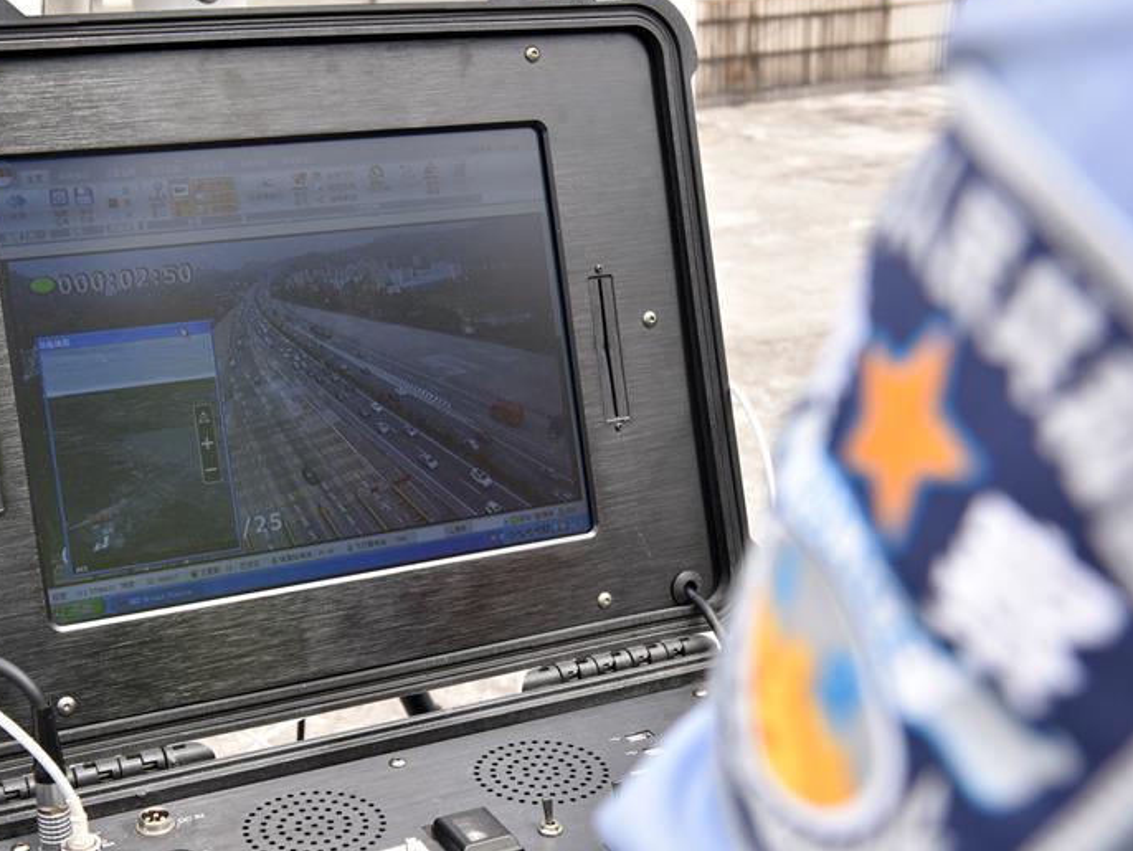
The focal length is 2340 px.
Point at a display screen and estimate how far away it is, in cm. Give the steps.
Position in the image: (286, 362)
Endpoints: (18, 382), (564, 342)
Apparent span = sqrt((564 - 18)^2 + (382 - 342)^2) = 547 px
Physical span: about 29.6 cm
Depth = focal length * physical span / apparent span = 2340 * 29.6 / 547 = 126.6 cm
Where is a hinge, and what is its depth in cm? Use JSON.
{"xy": [98, 770], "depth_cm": 121.3}
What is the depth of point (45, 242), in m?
1.226
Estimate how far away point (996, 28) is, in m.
0.694
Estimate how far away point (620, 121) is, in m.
1.360
